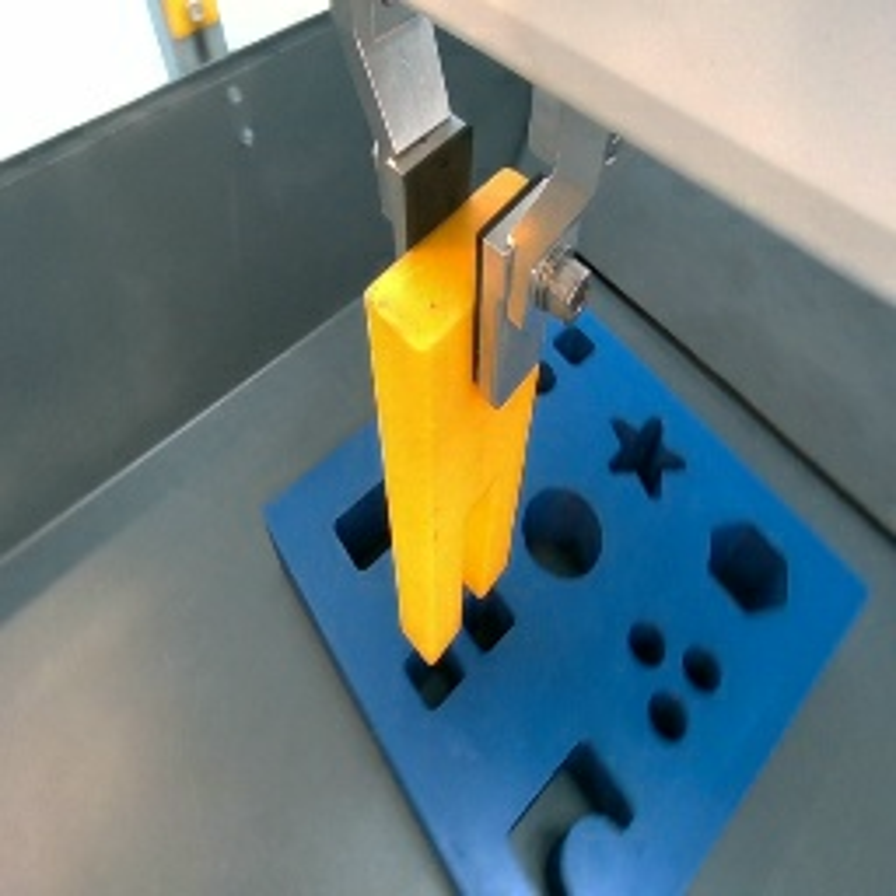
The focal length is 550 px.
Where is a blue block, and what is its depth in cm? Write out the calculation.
Pixel: (659, 621)
Endpoints: (379, 737), (793, 515)
Size in the image = sqrt((793 - 379)^2 + (737 - 515)^2) = 470 px
Physical size ≈ 23.8 cm
Depth = focal length * physical size / size in the image = 550 * 23.8 / 470 = 27.9 cm
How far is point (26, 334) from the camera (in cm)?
30.7
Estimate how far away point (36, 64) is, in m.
0.33
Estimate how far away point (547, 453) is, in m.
0.32
